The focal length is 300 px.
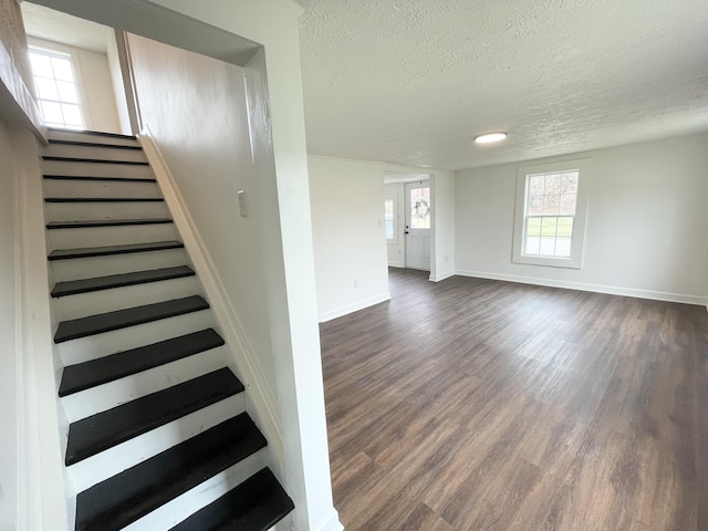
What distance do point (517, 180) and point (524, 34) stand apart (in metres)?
4.42

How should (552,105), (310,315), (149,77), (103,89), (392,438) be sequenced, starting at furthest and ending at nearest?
(103,89) > (149,77) > (552,105) > (392,438) > (310,315)

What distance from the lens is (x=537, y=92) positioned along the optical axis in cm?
195

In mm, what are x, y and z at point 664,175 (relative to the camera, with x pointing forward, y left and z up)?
(3877, -3977, 1155)

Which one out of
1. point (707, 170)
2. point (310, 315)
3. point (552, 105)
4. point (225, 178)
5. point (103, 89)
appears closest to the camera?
point (310, 315)

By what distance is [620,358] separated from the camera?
270 cm

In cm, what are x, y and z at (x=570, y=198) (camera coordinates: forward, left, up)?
(473, -338, 105)

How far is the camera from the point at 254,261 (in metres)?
1.34

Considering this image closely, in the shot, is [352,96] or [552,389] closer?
[352,96]

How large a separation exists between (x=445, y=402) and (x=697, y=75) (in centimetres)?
259

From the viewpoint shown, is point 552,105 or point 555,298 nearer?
point 552,105

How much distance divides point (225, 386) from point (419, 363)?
5.96ft

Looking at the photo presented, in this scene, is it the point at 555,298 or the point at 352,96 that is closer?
the point at 352,96

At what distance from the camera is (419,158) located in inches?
170

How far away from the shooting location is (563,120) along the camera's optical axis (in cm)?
263

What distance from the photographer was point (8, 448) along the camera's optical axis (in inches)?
33.3

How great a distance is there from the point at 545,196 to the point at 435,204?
1769 mm

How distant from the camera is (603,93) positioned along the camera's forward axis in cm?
202

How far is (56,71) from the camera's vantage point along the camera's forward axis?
429 centimetres

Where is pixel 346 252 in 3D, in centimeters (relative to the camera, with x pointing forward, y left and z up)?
(413, 10, 17)

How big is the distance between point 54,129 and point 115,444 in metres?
2.72

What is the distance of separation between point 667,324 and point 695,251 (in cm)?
123

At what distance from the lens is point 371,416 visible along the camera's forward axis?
2098 millimetres
